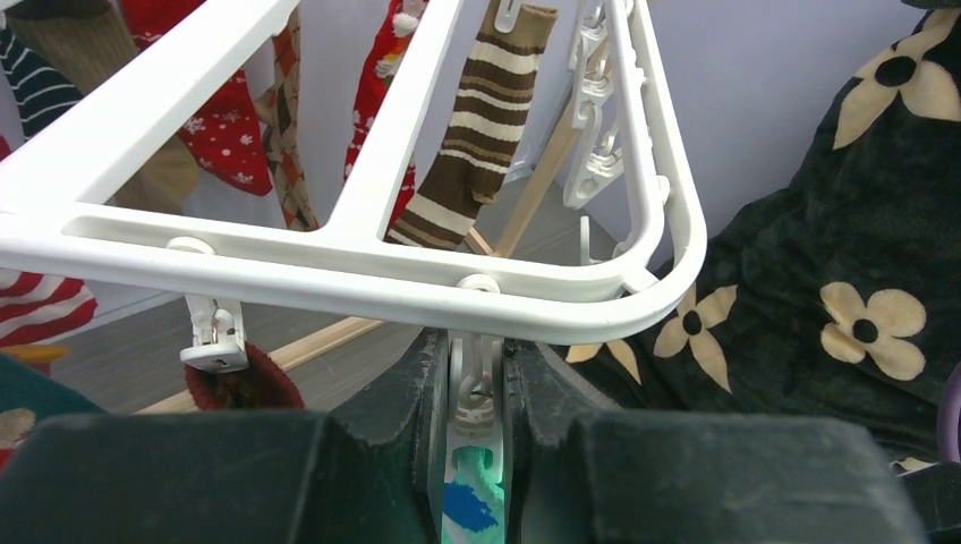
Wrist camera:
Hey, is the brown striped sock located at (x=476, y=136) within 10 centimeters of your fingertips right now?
no
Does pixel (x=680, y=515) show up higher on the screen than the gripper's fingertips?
no
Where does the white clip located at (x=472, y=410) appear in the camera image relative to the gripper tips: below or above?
below
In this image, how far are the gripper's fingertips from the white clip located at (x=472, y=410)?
1.0 inches
